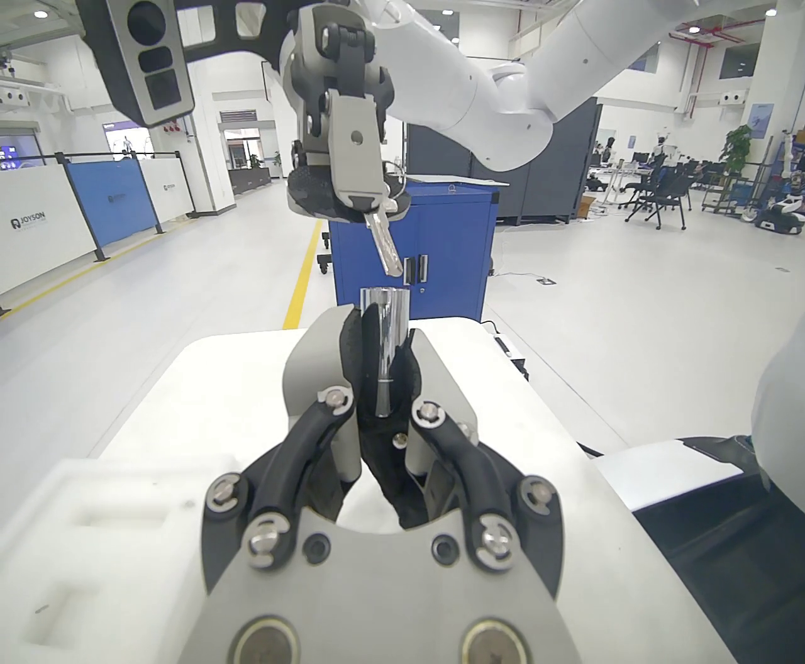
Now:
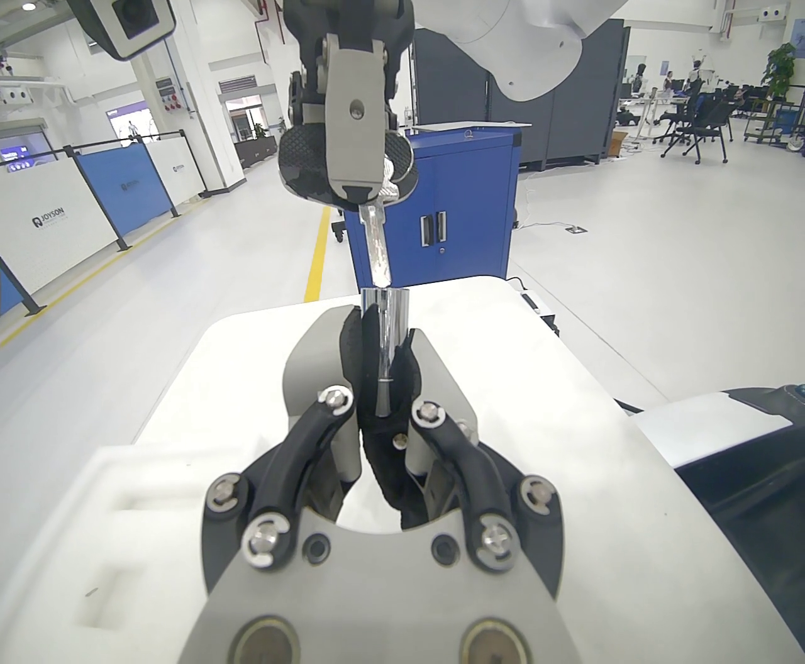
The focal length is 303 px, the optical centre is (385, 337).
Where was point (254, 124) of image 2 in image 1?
[250, 155]
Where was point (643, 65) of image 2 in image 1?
[612, 138]
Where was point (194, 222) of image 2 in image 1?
[178, 240]
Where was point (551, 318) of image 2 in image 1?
[521, 362]
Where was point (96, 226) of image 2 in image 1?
[76, 234]
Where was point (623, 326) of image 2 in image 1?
[588, 374]
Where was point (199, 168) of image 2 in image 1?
[190, 189]
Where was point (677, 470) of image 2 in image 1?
[634, 513]
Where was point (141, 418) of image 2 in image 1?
[96, 437]
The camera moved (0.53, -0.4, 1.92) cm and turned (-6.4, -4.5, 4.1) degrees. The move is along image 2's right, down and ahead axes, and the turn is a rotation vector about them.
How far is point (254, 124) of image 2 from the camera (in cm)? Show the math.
In image 1: (250, 155)
Lens distortion: too large to triangulate
Depth by eye ≈ 608.2 cm
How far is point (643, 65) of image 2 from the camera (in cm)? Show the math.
In image 1: (612, 138)
Lens distortion: too large to triangulate
Depth by eye ≈ 472.2 cm
